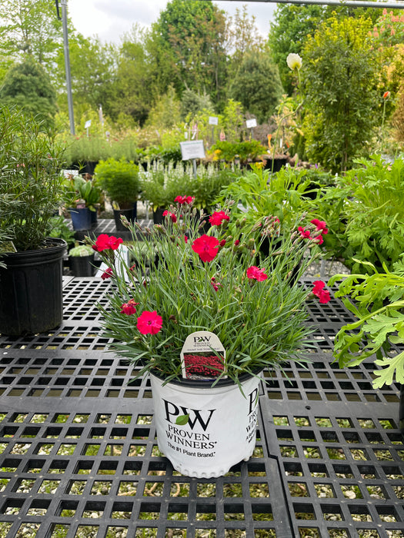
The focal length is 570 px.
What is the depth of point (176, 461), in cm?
89.6
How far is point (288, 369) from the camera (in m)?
1.175
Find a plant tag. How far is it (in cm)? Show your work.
Pixel: (202, 356)
Edges: (201, 379), (204, 330)
Size in pixels = sqrt((204 - 201)**2 + (379 - 330)**2) = 49 px
True size ~ 7.2 cm
Depth = focal length * true size / size in pixels = 570 * 7.2 / 49 = 83.8 cm
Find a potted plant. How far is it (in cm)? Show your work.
Pixel: (207, 327)
Edges: (205, 475), (214, 212)
Size in pixels = sqrt((214 - 205)**2 + (475 - 212)**2) = 263 px
True size ~ 41.2 cm
Depth = focal length * true size / size in pixels = 570 * 41.2 / 263 = 89.3 cm
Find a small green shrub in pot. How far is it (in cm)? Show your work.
Pixel: (118, 181)
Edges: (106, 160), (132, 206)
Size in pixels = sqrt((132 - 106)**2 + (206 - 160)**2) = 53 px
True size ~ 30.4 cm
Depth = focal length * true size / size in pixels = 570 * 30.4 / 53 = 326.9 cm
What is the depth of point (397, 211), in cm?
152.3
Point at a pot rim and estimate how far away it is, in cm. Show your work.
Pixel: (206, 382)
Edges: (150, 374), (258, 375)
Size in pixels = sqrt((258 - 150)**2 + (375 - 374)**2) = 108 px
True size ~ 16.1 cm
Depth = focal length * true size / size in pixels = 570 * 16.1 / 108 = 85.0 cm
